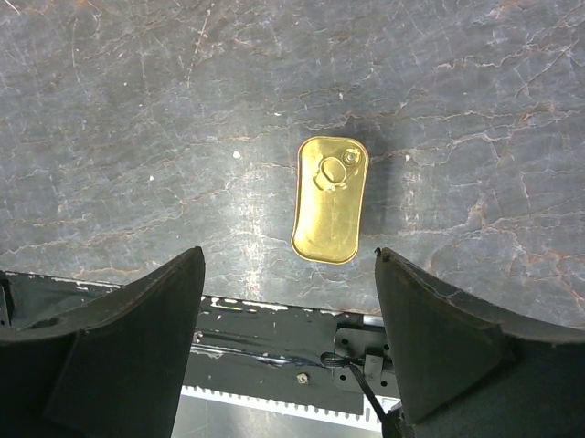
Are the gripper fingertips closer than 20 cm to the gold tin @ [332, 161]?
yes
